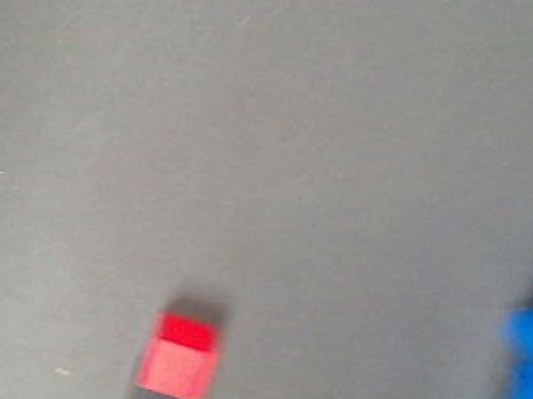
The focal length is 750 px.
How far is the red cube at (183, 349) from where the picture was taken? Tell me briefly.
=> The red cube at (183, 349) appears at a camera distance of 18 in.
